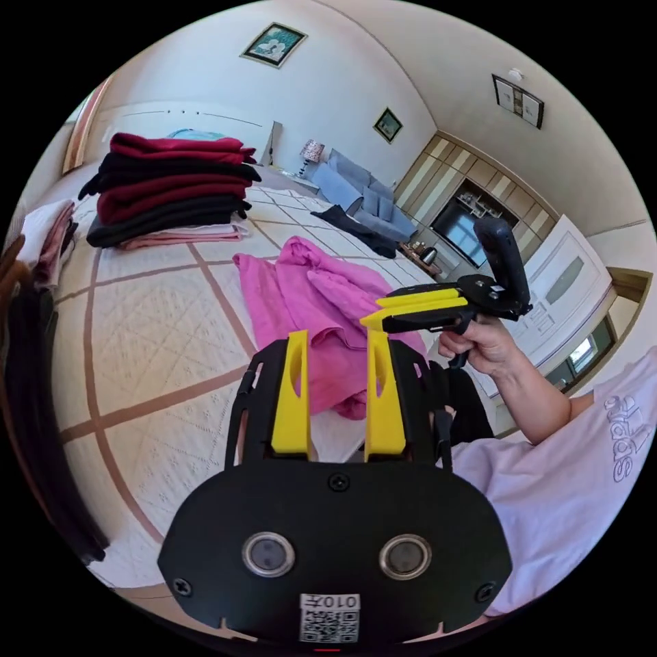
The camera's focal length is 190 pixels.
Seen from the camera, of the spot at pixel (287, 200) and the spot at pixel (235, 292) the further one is the spot at pixel (287, 200).
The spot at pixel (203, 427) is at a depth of 0.13 meters.
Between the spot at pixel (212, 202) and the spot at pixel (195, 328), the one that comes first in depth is the spot at pixel (195, 328).
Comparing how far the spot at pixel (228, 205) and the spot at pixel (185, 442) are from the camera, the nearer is the spot at pixel (185, 442).
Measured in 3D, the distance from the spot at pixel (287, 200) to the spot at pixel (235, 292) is 0.72 meters.
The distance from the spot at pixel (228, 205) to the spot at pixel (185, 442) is 0.37 meters.
